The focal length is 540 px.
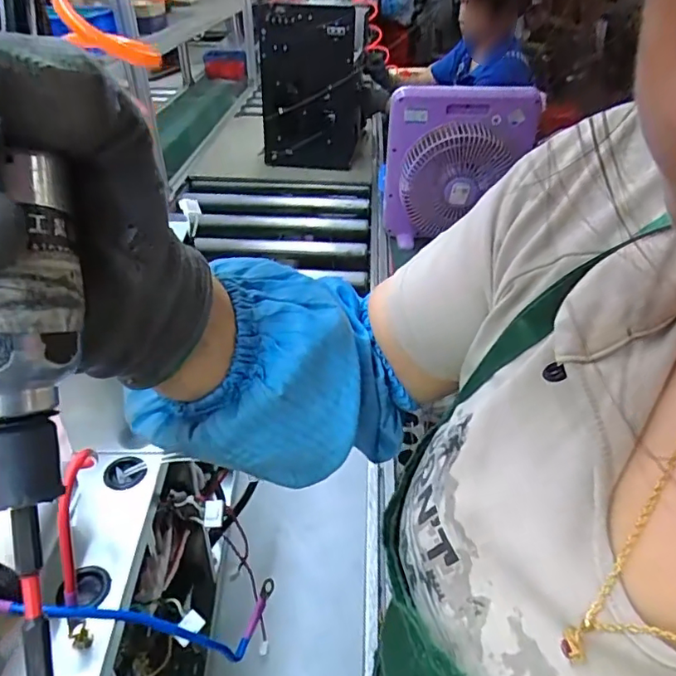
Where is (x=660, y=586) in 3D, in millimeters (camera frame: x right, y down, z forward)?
(106, 81, 176)

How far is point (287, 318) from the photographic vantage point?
25.9 centimetres

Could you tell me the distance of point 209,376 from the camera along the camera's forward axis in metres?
0.245

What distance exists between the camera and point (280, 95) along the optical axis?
1690 millimetres

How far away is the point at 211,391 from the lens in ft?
0.823

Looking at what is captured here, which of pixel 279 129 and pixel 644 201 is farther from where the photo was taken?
pixel 279 129

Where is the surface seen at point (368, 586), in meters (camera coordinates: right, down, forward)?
(0.038, 0.311, 0.672)

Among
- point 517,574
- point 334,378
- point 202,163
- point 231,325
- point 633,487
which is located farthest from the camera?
point 202,163

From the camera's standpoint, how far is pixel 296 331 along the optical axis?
25.6cm

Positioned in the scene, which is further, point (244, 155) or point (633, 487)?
point (244, 155)

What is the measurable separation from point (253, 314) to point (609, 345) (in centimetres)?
15.1

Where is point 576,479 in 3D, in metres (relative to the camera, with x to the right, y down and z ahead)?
(0.089, 0.053, 0.202)

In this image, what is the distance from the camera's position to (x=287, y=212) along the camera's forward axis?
155.8cm

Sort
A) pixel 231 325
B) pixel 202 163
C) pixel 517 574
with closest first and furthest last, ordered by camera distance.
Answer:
1. pixel 517 574
2. pixel 231 325
3. pixel 202 163

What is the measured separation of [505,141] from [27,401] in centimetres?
120.2

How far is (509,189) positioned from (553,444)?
12.8 cm

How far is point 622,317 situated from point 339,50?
5.459ft

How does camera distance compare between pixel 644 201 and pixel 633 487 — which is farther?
pixel 644 201

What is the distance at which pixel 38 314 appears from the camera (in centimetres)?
14.3

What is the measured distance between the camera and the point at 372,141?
1.940 meters

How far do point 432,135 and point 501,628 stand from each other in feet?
3.629

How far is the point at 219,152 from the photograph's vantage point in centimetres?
185.9

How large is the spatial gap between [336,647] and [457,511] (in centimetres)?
47.0
